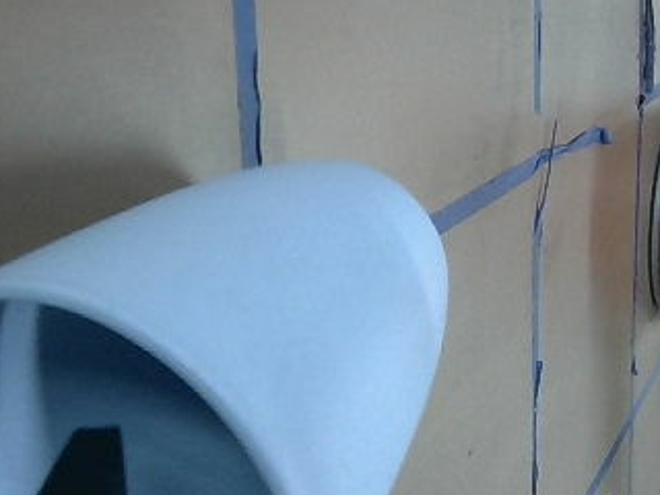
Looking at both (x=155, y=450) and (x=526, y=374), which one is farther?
(x=526, y=374)

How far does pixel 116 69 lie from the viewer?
0.20 meters

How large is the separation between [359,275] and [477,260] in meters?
0.25

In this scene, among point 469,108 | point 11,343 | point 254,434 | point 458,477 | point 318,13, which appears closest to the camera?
point 254,434

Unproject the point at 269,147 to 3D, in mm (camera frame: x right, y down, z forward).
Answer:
(-16, -27, 258)

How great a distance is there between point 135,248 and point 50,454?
67mm

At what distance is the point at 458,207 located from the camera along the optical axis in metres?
0.38

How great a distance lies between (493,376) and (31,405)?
0.29m

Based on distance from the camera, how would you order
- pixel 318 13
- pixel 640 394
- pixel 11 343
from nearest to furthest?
pixel 11 343 < pixel 318 13 < pixel 640 394

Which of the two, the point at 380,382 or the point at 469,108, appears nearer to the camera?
the point at 380,382

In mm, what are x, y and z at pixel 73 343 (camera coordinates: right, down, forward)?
(-50, 19, 190)

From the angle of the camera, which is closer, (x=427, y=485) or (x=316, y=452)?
(x=316, y=452)

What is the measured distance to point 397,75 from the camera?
1.052 feet

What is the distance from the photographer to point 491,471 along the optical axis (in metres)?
0.45

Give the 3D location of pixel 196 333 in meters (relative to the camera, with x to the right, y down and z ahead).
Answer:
(-0.018, 0.011, 0.130)

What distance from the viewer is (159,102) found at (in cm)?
21.7

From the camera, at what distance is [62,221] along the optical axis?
19.5 centimetres

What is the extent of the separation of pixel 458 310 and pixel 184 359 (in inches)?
10.91

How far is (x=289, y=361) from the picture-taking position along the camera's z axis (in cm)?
13.8

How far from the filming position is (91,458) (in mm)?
132

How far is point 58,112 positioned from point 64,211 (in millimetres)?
20

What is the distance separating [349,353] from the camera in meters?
0.15

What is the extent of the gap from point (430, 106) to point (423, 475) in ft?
0.47
